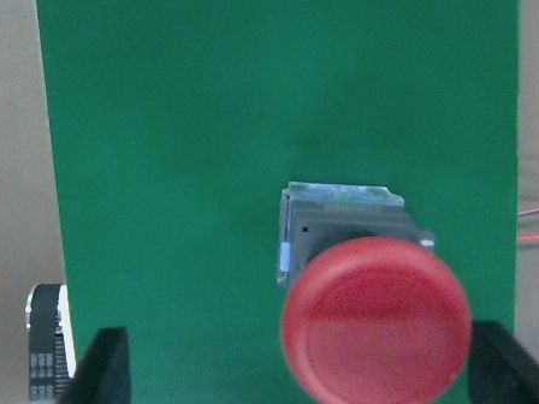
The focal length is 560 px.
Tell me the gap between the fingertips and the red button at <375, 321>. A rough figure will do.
4 cm.
